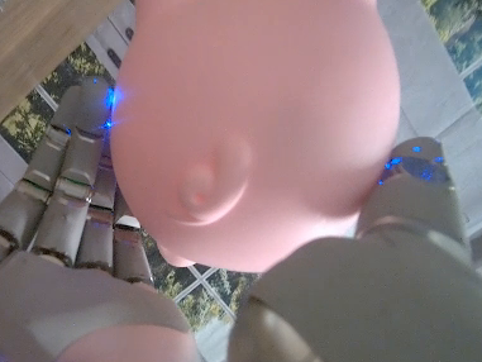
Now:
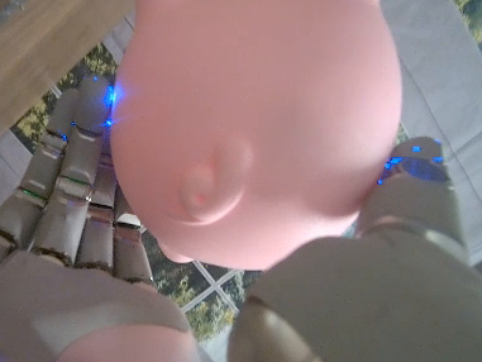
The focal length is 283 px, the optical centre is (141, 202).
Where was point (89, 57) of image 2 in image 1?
[72, 56]
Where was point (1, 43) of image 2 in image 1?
out of view
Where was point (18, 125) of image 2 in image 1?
[3, 124]
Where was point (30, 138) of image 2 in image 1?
[16, 137]
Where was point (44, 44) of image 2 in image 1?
[26, 45]
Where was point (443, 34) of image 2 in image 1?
[412, 34]
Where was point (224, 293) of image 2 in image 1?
[209, 286]
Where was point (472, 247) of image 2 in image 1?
hidden
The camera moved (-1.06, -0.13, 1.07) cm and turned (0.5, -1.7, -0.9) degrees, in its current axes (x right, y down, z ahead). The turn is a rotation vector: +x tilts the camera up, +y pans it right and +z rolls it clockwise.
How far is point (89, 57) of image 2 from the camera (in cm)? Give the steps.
Match in image 1: (72, 56)
Lens distortion: small, but non-square pixels can throw off triangulation
Depth by eye ~ 49.6 cm
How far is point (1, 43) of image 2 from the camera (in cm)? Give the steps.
Match in image 1: out of view, so can't triangulate
Depth by eye ~ 28.4 cm
